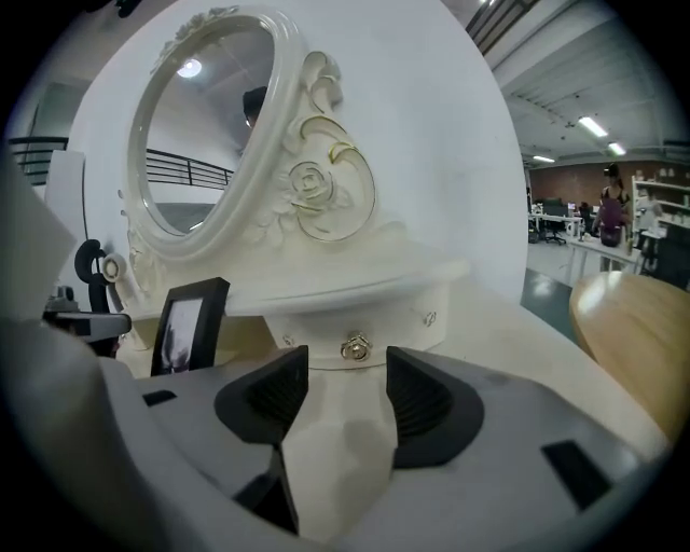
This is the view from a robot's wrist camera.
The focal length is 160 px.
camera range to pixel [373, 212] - 8.2 inches
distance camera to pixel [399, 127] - 7.7 inches
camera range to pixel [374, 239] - 8.8 inches
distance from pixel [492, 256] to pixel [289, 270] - 14.9 inches
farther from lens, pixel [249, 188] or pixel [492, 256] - pixel [492, 256]
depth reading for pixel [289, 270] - 9.6 inches
